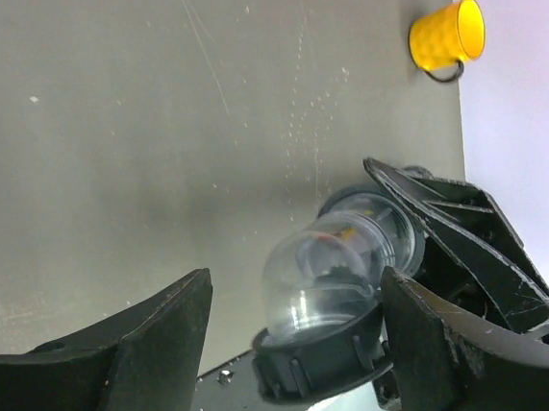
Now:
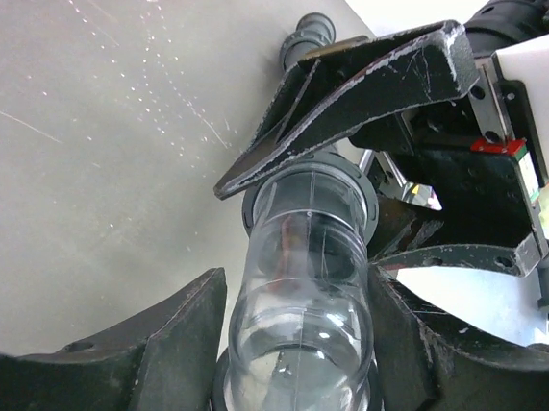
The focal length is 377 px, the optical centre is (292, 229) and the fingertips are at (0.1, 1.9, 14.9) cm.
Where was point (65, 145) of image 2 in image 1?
[230, 117]
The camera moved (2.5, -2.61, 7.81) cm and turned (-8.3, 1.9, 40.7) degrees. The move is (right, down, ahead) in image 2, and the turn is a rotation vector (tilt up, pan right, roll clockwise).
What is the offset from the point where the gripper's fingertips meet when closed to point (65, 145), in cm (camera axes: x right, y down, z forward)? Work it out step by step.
Same point in image 1: (230, 117)
Lens distortion: small
Corrected for the turn = (230, 117) rotated by (8.3, -1.9, -40.7) degrees = (135, 135)
Disparity in x = 135 − 65 = 70 px
Pixels from centre = 135 − 292 = -157 px
Depth = (focal length × move right − pixels from centre × move ahead) ÷ disparity = (377 × 2.5 − (-157) × 7.81) ÷ 70 = (942.5 − (-1226.17)) ÷ 70 = 2168.67 ÷ 70 = 31.0 cm
Right of the camera ≈ -18.9 cm
Down from the camera ≈ -7.0 cm
From the fingertips = (right, down, depth) − fingertips = (-18.9, -7.0, 31.0) − (0.1, 1.9, 14.9) = (-19.0, -8.9, 16.1) cm
Would closing now pinch that exact spot? no
